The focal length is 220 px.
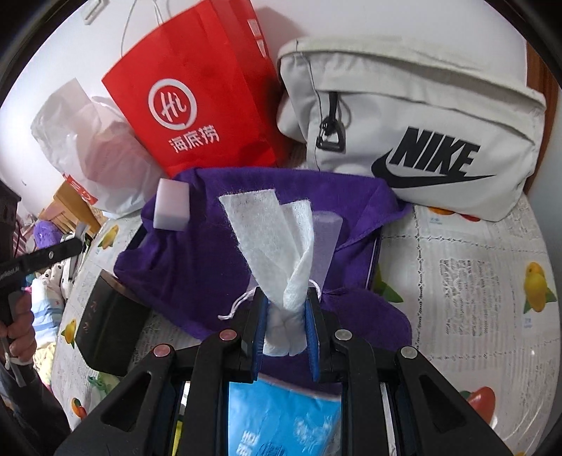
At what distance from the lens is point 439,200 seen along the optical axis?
7.54 inches

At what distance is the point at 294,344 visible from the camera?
0.11 metres

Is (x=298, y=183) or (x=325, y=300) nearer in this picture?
(x=325, y=300)

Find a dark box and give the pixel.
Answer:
(105,326)

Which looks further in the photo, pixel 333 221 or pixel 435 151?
pixel 333 221

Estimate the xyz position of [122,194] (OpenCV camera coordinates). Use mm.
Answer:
(-312, -86, 321)

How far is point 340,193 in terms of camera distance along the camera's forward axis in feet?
0.75

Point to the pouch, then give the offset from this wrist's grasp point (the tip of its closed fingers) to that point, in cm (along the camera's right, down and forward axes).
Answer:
[325, 242], offset (3.8, -3.3, 7.8)

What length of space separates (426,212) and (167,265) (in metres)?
0.33

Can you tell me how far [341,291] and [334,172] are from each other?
0.443 feet

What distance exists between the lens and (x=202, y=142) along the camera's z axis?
0.910 ft

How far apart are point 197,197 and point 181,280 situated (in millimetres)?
139

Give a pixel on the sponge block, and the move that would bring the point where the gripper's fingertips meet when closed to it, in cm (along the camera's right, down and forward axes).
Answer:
(172, 205), offset (-16.0, -8.3, 14.3)

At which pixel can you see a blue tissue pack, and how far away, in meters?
(285, 417), 0.094 meters

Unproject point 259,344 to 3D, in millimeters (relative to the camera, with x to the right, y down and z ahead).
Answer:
(-10, 42, 78)

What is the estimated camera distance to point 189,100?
8.54 inches

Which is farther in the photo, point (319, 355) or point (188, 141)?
point (188, 141)

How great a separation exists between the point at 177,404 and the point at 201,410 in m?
0.02

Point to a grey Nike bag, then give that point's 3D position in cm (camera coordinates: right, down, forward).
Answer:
(422, 133), at (12.4, -9.6, 15.1)

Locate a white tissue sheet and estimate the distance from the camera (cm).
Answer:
(278, 239), 9.6 cm

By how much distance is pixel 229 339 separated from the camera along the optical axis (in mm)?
73

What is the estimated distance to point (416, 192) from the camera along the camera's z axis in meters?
0.20

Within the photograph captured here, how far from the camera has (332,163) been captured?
22.8cm
